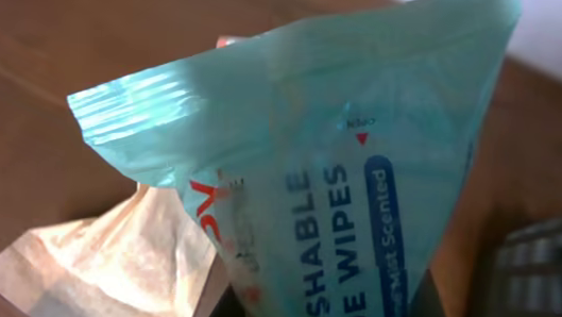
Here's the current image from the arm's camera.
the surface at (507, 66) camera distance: 18.1 inches
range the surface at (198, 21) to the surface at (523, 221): 17.3 inches
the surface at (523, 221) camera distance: 15.2 inches
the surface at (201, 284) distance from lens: 12.2 inches
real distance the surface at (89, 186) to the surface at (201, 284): 5.8 inches
